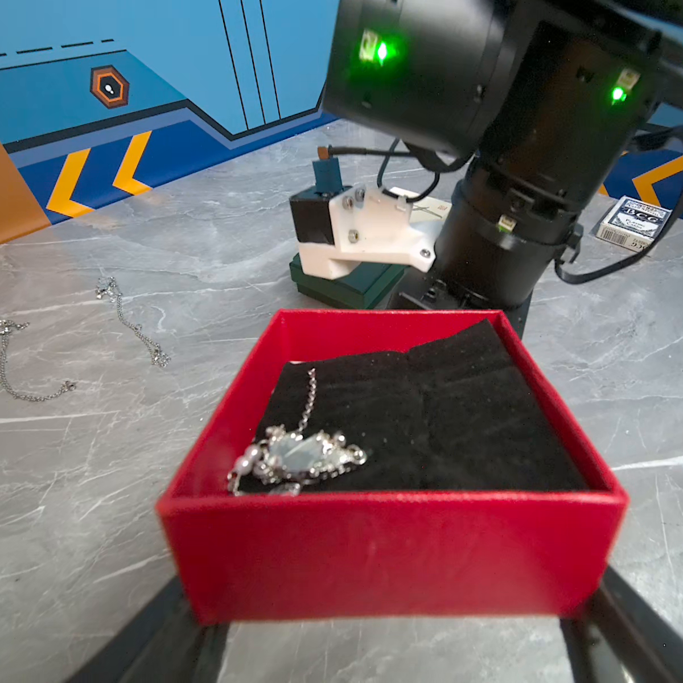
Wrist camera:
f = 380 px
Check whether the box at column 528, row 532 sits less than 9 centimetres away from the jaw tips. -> yes
